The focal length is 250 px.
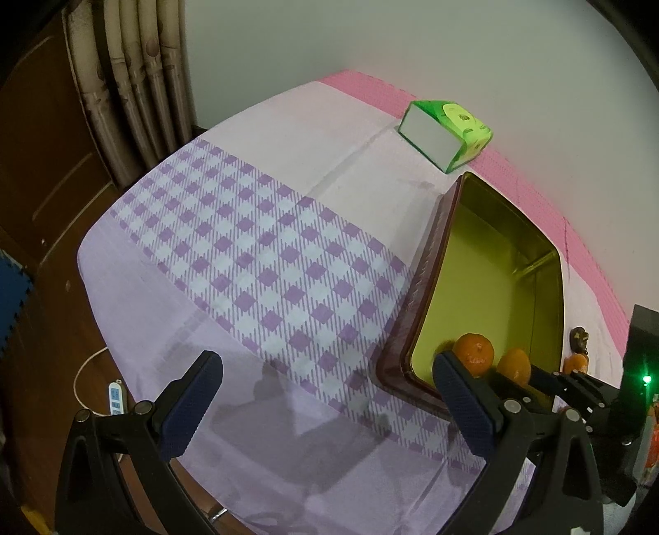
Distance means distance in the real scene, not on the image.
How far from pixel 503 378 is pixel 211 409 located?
22.8 cm

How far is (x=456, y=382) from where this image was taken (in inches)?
3.23

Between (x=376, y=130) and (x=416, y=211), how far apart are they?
15.0 centimetres

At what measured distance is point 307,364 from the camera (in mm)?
175

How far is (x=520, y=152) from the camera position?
13.86 inches

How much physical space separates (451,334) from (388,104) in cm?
38.7

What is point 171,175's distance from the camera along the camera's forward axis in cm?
21.9

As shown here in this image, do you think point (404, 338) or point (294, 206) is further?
point (294, 206)

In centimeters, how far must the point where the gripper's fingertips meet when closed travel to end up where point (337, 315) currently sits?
6.4

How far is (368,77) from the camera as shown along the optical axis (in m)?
0.406

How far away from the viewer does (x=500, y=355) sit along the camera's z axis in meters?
0.207

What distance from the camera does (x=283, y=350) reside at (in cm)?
17.6

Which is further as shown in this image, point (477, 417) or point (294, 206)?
point (294, 206)

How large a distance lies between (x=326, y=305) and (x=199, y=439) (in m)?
0.142

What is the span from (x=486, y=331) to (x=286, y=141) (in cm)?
30.3

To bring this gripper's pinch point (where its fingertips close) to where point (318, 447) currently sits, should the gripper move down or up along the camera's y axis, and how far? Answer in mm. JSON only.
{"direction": "down", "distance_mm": 85}

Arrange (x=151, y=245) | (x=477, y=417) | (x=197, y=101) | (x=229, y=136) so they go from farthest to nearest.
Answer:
(x=197, y=101) → (x=229, y=136) → (x=151, y=245) → (x=477, y=417)

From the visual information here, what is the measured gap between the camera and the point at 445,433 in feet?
0.556

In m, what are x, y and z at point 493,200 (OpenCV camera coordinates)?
(0.198, -0.094, 0.245)

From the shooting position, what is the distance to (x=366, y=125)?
1.021ft

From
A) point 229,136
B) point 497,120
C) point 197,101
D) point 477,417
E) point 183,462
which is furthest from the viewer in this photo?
point 197,101

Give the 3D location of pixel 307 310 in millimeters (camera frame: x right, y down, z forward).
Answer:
(-15, 24, 190)

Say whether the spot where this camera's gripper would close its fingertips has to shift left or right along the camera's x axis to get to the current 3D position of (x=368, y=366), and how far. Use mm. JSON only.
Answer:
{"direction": "right", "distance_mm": 31}

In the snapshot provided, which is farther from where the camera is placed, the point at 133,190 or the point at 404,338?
the point at 133,190

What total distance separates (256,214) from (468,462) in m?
0.302

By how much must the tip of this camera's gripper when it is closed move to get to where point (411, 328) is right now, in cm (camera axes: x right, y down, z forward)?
(5.5, -0.3, 2.8)

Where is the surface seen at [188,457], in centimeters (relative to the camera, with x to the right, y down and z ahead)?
(-10.1, 12.8, 12.9)
